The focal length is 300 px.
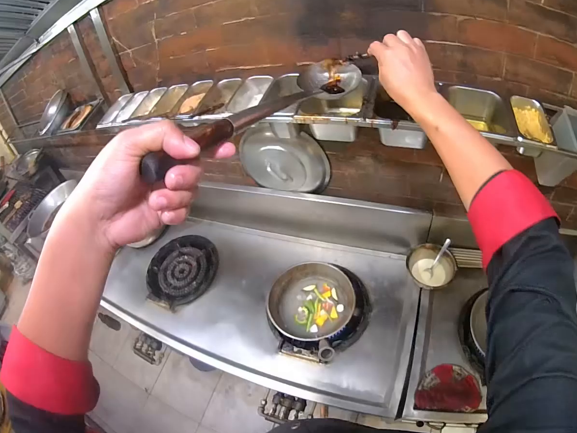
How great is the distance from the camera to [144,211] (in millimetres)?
228

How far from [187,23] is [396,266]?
42.18 inches

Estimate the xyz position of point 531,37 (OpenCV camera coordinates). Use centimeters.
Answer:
(56.3, -42.7, 42.6)

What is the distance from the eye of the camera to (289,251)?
1.166m

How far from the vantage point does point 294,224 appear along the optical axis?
3.849ft

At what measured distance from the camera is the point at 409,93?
0.376 meters

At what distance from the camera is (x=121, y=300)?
109.1 cm

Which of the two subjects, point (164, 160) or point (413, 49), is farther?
point (413, 49)

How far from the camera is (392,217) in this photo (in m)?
0.965

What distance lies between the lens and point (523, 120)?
1.737 feet

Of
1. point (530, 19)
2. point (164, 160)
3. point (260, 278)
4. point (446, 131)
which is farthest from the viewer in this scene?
point (260, 278)

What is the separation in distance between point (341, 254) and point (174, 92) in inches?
32.50

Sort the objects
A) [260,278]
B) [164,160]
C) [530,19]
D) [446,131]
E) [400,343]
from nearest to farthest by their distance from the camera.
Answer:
[164,160] → [446,131] → [530,19] → [400,343] → [260,278]

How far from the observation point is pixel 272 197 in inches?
44.66

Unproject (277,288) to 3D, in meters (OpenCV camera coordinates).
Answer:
(-0.037, 0.237, 0.973)

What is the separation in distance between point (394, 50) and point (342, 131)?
28.9 centimetres

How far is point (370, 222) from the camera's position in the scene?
100.8cm

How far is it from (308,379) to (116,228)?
30.95 inches

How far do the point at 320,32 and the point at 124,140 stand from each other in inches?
25.50

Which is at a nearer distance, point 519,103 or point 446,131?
point 446,131

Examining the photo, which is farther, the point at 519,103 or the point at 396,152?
the point at 396,152

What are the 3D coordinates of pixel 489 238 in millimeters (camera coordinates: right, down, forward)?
(230, 27, 286)

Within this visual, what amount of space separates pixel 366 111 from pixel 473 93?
273mm
